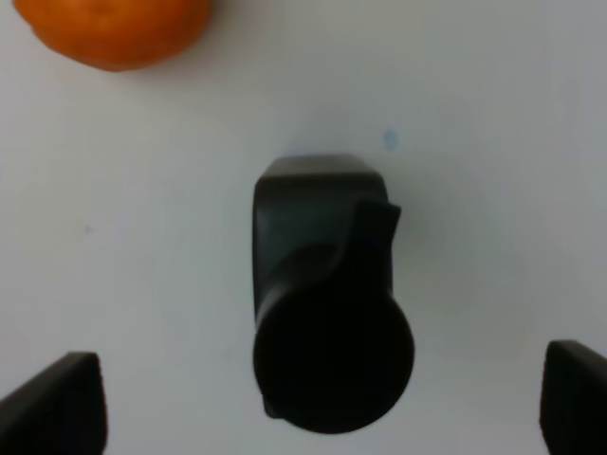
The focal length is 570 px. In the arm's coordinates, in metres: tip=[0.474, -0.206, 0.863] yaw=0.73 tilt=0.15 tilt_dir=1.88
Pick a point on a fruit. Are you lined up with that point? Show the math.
Fruit: pixel (112, 35)
Spot straight below the gripper: (324, 378)
Error right in the image ≈ -0.059 m
Error up in the image ≈ 0.074 m
Image right, in the arm's axes = (cos(yaw), sin(yaw)) = (cos(0.73), sin(0.73)) = (0.745, 0.667)
Image up, in the arm's axes = (-sin(yaw), cos(yaw)) = (-0.667, 0.745)
Move = error right × image right + error up × image up = -0.059 × (0.745, 0.667) + 0.074 × (-0.667, 0.745) = (-0.093, 0.016) m
Target = tip + move = (0.474, -0.206) + (-0.093, 0.016) = (0.381, -0.190) m
Distance to move = √((-0.093)² + 0.016²) = 0.094 m
Lined up (within 0.02 m)? 0.094 ≥ 0.02, so no
